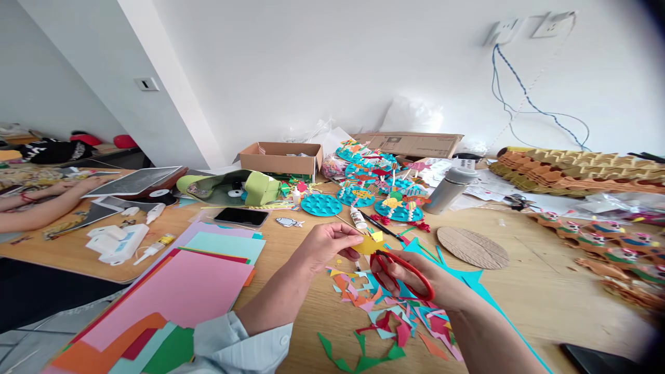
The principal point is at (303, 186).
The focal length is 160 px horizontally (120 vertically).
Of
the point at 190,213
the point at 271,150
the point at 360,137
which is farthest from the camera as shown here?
the point at 360,137

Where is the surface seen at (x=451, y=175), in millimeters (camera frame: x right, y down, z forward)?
(421, -42, 464)

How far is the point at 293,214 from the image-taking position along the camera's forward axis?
564 mm

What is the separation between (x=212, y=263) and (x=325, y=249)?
1.025 ft

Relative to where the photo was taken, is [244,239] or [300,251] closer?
[300,251]

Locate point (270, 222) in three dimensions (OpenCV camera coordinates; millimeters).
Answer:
(-106, 155, 528)

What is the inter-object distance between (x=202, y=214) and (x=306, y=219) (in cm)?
37.0

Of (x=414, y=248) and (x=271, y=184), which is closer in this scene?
(x=414, y=248)

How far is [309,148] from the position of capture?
0.81m

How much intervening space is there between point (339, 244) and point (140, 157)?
1984mm

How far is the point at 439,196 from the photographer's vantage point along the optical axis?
1.668 feet

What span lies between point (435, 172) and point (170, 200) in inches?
46.46

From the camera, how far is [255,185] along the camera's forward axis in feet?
1.39

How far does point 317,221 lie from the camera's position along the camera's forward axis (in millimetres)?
530

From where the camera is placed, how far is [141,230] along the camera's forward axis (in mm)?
492

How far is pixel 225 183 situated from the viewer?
0.68m

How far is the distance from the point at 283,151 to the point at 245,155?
21.7cm

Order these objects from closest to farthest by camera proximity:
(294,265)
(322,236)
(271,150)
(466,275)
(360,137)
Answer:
(294,265)
(322,236)
(466,275)
(271,150)
(360,137)

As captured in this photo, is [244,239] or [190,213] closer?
[244,239]

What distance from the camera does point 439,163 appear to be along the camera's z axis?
2.806ft

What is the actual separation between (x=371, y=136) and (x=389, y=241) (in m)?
0.75

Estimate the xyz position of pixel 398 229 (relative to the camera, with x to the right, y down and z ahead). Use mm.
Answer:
(286, 172, 488)

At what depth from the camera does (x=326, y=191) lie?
686mm
